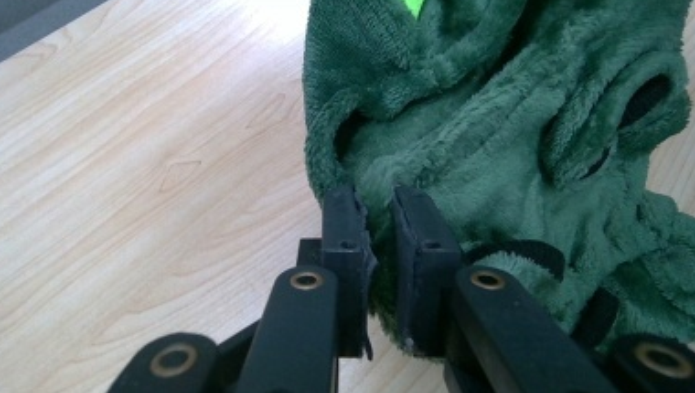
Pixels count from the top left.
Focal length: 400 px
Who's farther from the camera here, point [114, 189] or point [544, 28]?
That would be point [114, 189].
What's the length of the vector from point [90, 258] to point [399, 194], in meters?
Close to 0.214 meters.
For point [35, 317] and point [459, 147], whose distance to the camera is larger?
The more distant is point [35, 317].
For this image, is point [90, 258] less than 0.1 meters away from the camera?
No.
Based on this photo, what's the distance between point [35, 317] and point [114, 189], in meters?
~0.082 meters
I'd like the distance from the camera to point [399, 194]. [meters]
The depth is 0.089 meters.
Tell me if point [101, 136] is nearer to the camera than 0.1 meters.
No.
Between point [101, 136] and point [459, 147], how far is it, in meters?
Looks like 0.257 meters.
